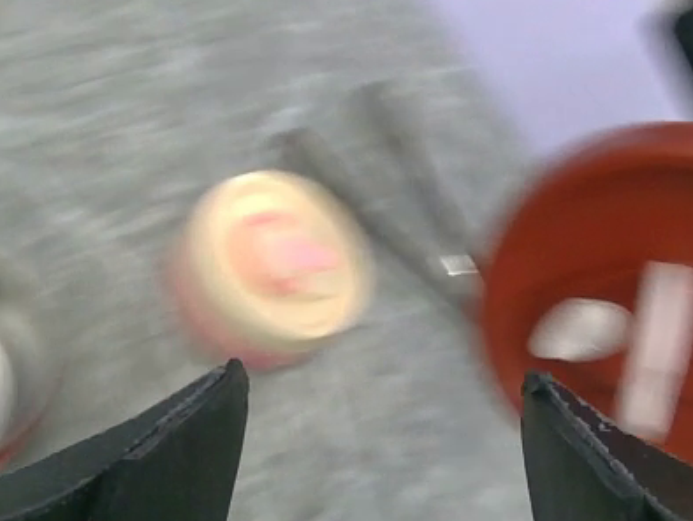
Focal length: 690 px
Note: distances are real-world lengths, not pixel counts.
- point [415, 454]–point [39, 506] distance: 44.7 cm
- point [370, 324]/point [211, 296] closer to camera: point [211, 296]
- camera-to-point [384, 99] distance: 69.1 cm
- depth of point [39, 506]: 7.6 cm
